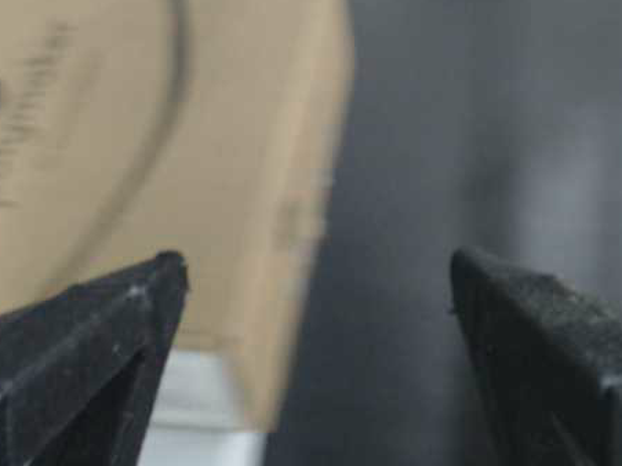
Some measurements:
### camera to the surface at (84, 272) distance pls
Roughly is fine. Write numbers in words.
Thirty-three centimetres.

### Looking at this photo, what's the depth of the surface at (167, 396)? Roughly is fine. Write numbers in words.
Thirty-four centimetres.

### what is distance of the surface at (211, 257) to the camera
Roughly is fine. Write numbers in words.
Thirty-two centimetres.

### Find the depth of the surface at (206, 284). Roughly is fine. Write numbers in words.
Thirty-two centimetres.

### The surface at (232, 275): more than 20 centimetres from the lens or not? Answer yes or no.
Yes.

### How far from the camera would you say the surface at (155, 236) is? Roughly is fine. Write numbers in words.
Thirty-three centimetres.

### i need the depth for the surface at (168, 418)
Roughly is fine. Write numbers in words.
Thirty-six centimetres.

